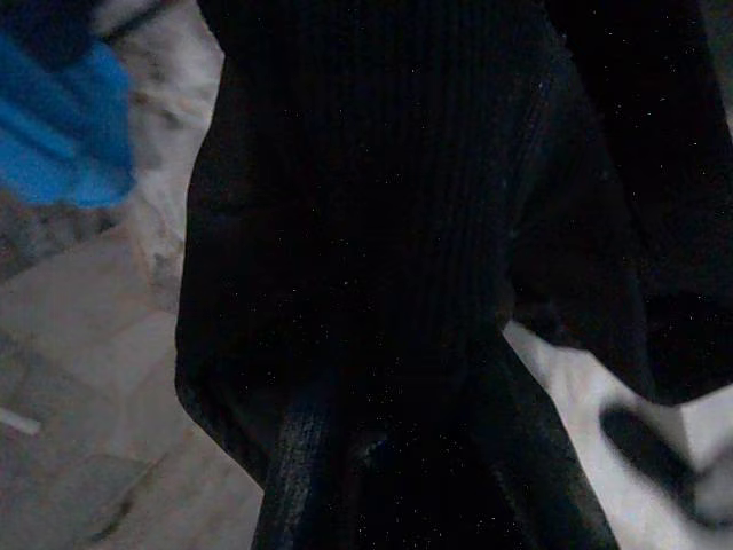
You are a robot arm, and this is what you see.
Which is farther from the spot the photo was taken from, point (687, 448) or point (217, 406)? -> Looks like point (687, 448).
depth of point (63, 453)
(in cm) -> I'd estimate 74.2 cm.
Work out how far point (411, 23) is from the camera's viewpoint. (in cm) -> Close to 5.0 cm.
